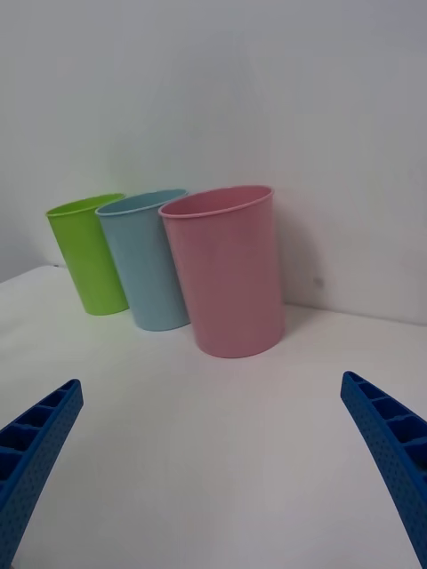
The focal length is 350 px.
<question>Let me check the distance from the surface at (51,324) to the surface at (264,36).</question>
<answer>about 650 millimetres</answer>
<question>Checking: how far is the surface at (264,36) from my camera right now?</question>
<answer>about 467 millimetres</answer>
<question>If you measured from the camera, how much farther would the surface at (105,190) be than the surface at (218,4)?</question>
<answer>about 334 millimetres</answer>
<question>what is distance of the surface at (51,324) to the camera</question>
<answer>about 745 millimetres</answer>
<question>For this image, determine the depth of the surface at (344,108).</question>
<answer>about 448 millimetres</answer>
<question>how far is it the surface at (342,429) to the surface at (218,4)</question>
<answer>about 575 millimetres</answer>
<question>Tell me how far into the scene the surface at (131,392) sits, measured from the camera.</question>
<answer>about 492 millimetres</answer>
